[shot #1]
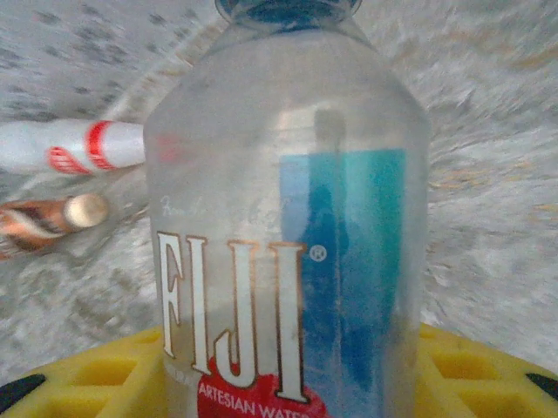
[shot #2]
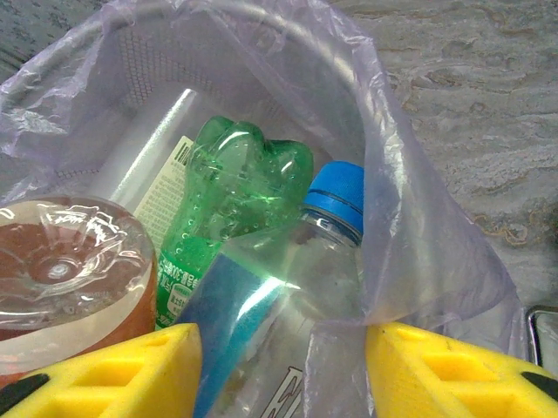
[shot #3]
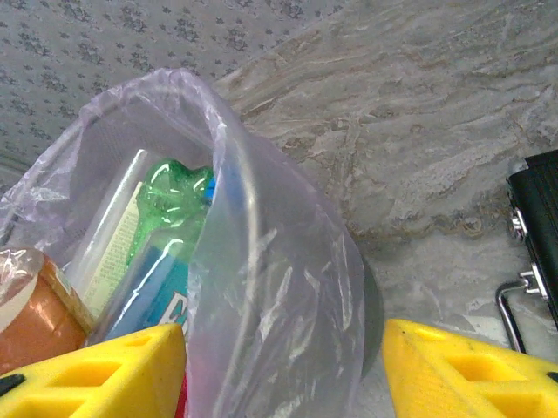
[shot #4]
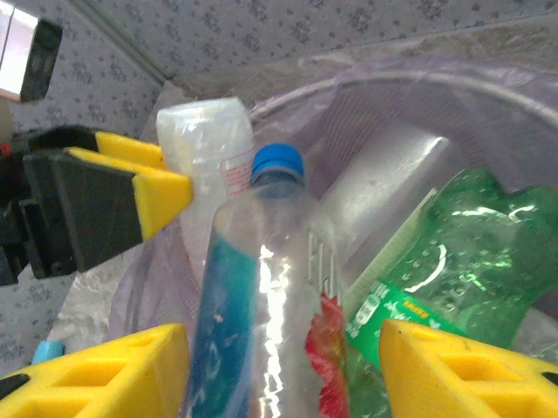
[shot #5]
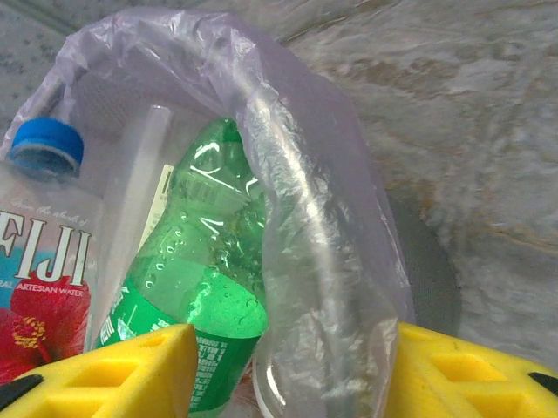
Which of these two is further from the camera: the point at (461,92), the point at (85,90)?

The point at (461,92).

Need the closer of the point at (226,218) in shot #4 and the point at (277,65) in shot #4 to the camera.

The point at (226,218) in shot #4.

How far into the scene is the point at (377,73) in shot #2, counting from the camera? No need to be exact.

0.10 meters.

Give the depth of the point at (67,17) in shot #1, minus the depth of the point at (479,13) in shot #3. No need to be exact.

-0.14 meters.

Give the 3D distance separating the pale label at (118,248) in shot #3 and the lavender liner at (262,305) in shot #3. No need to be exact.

0.14 meters.

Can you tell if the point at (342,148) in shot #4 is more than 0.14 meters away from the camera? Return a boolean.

True

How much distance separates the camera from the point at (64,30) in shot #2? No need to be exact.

0.69 meters.

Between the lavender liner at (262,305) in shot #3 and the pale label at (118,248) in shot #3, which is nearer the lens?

The lavender liner.

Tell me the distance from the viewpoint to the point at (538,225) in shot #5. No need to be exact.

0.28 meters.

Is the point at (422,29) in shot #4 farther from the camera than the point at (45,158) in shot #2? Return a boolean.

True

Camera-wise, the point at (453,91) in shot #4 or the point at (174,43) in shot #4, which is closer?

The point at (453,91) in shot #4.

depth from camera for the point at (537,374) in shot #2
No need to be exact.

0.06 meters.

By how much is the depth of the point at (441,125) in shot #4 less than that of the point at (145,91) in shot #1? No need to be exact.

0.15 meters.

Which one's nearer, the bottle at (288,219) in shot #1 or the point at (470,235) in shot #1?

The bottle at (288,219) in shot #1.

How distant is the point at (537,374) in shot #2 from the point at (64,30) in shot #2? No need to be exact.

0.89 meters.

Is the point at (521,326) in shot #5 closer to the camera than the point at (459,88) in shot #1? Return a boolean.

False

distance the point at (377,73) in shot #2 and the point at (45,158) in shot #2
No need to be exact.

0.20 meters.

